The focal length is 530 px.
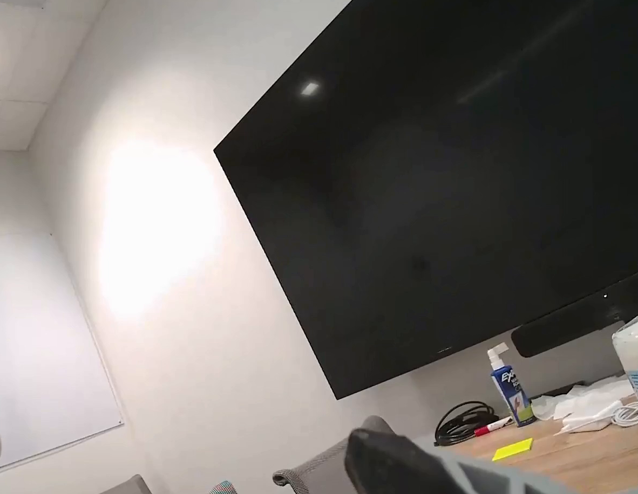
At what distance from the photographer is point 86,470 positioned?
2.32 meters

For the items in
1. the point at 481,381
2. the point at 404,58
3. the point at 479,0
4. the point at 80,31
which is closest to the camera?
the point at 479,0

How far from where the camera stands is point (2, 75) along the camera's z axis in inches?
94.65

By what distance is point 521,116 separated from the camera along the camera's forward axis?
4.200 feet

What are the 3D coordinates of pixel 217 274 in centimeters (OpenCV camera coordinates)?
(-37.7, 10.1, 207.1)

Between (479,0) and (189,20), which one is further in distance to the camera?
(189,20)

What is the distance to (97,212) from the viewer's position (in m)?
2.55

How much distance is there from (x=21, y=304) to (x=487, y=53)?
238.8cm

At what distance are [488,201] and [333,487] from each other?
0.76m

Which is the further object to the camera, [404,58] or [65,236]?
[65,236]

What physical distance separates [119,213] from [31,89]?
0.91 metres

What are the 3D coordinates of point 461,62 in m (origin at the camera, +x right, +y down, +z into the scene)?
(0.346, -0.439, 1.346)

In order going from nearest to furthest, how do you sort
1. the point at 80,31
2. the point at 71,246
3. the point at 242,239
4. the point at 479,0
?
the point at 479,0
the point at 242,239
the point at 80,31
the point at 71,246

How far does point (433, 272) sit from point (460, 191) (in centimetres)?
21.3

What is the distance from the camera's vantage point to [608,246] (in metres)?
1.21

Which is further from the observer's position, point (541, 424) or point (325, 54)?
point (325, 54)

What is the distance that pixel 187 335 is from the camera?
222.3 cm

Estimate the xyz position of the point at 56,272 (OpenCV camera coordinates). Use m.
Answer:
(-1.450, 0.121, 2.748)

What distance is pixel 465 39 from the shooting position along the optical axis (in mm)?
1331

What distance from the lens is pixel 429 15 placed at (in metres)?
1.37

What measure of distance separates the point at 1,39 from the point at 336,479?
7.835 ft

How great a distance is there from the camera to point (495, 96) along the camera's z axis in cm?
130.7

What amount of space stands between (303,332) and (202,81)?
1.05 meters
